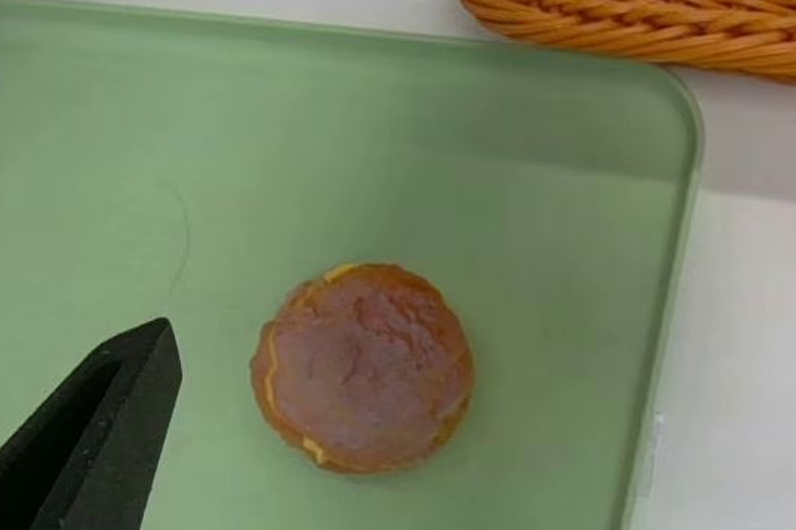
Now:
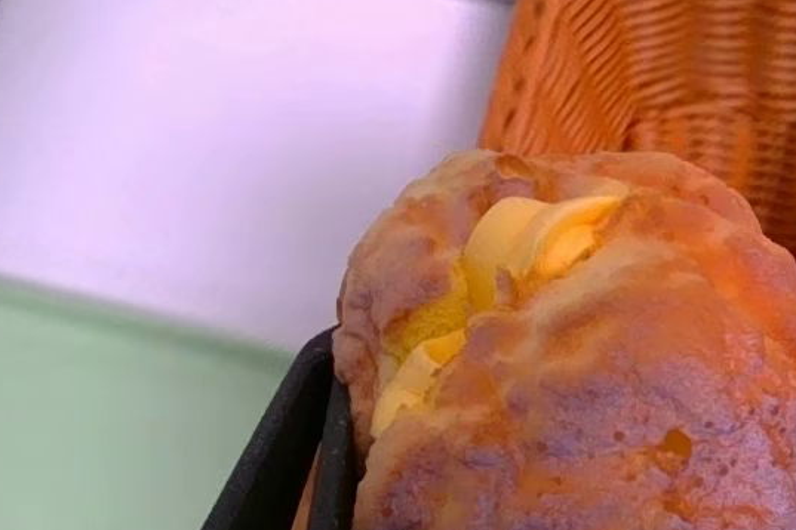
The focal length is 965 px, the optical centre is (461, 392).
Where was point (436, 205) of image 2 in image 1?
out of view
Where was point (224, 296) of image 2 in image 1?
out of view
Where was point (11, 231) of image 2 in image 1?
out of view
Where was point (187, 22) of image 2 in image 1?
out of view
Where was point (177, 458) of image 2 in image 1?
[255, 141]
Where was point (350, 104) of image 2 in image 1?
out of view
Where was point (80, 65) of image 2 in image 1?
out of view
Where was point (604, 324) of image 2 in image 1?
out of view
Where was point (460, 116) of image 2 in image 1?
out of view
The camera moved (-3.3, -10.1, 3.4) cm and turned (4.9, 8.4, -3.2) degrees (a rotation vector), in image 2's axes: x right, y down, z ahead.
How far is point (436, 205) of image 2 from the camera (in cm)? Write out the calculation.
In image 1: out of view, so can't triangulate
Depth ≈ 12.8 cm
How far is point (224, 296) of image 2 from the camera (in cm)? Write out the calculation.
In image 1: out of view, so can't triangulate
Depth ≈ 37.3 cm
